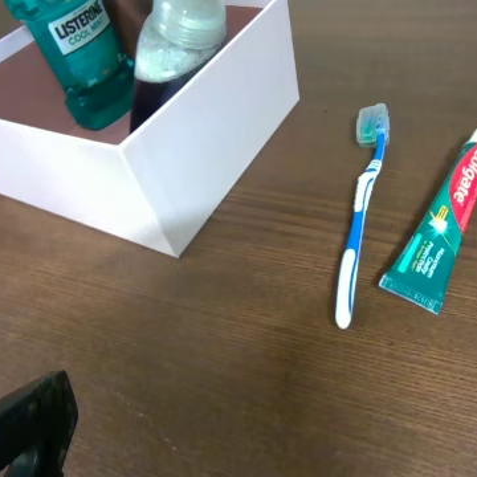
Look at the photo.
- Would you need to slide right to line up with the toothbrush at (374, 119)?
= Yes.
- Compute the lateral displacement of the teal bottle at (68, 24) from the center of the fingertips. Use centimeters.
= 16.6 left
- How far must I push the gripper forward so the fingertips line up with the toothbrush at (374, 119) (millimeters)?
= 263
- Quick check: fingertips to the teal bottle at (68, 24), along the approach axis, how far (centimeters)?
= 29.4
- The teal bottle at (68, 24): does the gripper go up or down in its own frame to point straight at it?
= up
